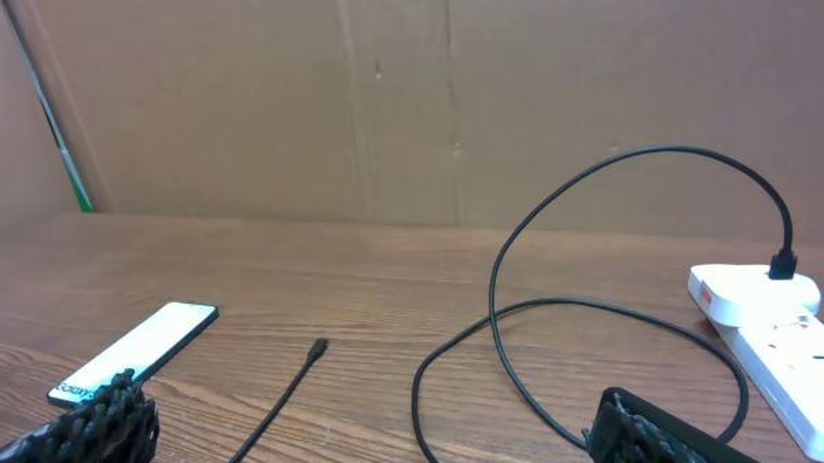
the phone left or right of hand	left
camera-to-phone distance	44.0 cm
distance, fingertips to the white adapter	37.7 cm
